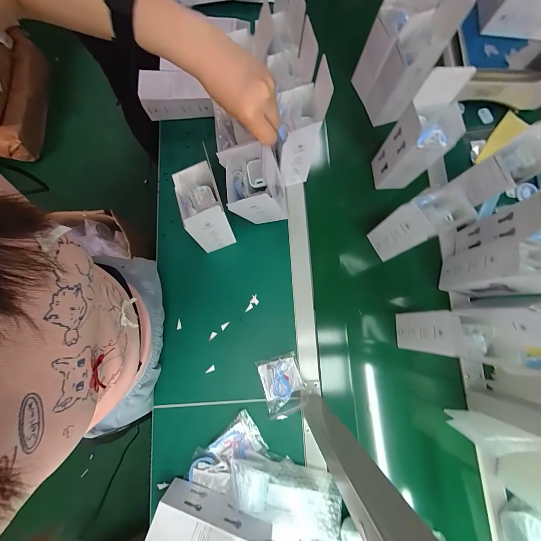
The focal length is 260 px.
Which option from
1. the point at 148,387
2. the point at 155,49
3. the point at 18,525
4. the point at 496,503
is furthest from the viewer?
the point at 18,525

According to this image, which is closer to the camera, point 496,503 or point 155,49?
point 155,49

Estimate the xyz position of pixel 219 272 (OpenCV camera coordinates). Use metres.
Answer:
(-0.115, 0.005, 0.586)

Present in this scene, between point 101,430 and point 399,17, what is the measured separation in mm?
918

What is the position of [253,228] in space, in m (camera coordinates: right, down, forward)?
(-0.037, -0.089, 0.571)

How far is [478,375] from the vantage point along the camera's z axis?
1.808 ft

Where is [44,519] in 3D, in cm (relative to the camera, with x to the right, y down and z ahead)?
(-87.0, 95.9, 99.1)

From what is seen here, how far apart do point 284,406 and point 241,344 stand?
151mm

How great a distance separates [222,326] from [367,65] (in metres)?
0.693

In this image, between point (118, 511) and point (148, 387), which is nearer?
point (148, 387)

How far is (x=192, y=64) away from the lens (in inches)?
10.12

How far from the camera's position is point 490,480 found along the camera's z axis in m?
0.527

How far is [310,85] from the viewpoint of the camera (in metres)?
0.451

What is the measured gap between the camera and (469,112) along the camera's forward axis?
66.7 centimetres

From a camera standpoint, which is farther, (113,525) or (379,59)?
(113,525)

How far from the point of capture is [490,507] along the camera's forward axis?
50.5 cm

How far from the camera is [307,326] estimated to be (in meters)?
0.543

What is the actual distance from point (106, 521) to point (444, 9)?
1.870m

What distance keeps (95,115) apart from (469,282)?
2.156m

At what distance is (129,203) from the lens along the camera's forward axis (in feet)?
3.724

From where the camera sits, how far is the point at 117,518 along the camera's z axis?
1058 millimetres

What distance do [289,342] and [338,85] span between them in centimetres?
77.4

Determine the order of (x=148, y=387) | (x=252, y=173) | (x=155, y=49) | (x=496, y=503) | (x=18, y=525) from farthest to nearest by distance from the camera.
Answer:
1. (x=18, y=525)
2. (x=496, y=503)
3. (x=148, y=387)
4. (x=252, y=173)
5. (x=155, y=49)
